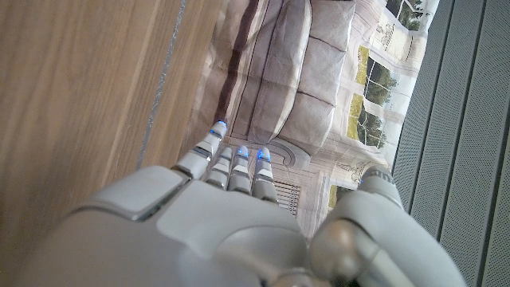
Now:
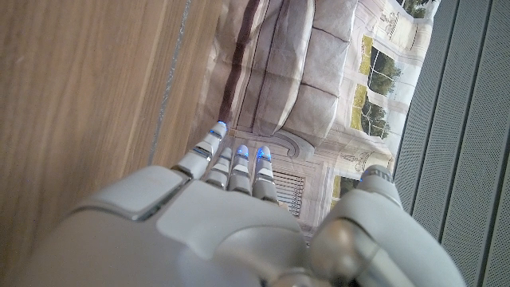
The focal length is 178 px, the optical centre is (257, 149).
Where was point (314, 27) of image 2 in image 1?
[311, 36]
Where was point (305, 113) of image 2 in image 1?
[301, 122]
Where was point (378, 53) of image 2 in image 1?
[374, 63]
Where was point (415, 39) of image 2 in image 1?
[410, 50]
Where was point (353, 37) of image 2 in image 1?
[349, 47]
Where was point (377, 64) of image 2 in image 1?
[373, 74]
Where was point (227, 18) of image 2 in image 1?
[224, 25]
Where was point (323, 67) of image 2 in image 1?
[320, 76]
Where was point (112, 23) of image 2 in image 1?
[93, 25]
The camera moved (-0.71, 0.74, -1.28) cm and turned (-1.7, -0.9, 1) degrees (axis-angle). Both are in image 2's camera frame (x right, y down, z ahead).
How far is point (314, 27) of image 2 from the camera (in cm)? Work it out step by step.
Match in image 1: (311, 36)
Lens distortion: small, but non-square pixels can throw off triangulation
Depth by eye ≈ 59.2 cm
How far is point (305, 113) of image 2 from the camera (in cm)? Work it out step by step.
Match in image 1: (301, 122)
Lens distortion: small
With the camera's turn undone = (301, 122) rotated by (1.7, 0.9, -1) degrees = (304, 116)
Disparity in y = 116 - 113 = 3 px, too small to triangulate
Depth by eye ≈ 58.2 cm
